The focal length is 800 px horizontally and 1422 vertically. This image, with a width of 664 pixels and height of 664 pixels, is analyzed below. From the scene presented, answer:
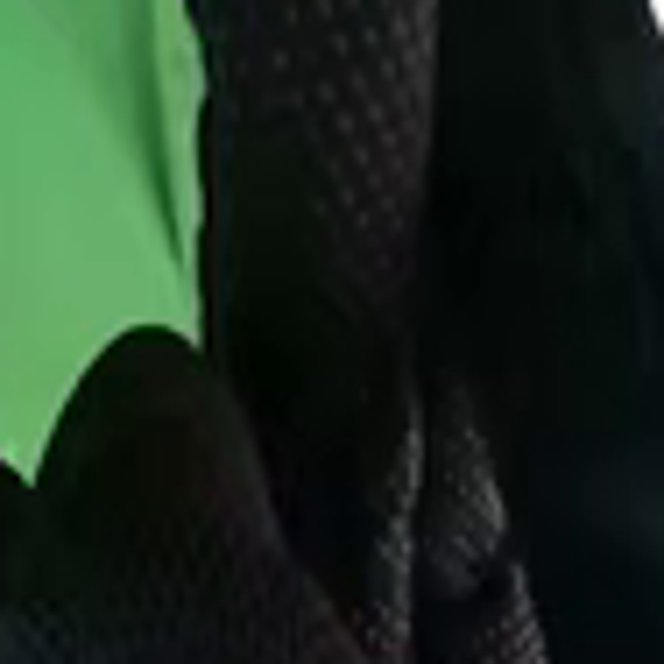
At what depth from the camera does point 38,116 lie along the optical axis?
115.9 cm

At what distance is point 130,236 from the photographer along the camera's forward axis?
125.5 cm

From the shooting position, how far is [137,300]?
1.27 m

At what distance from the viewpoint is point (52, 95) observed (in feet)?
3.83
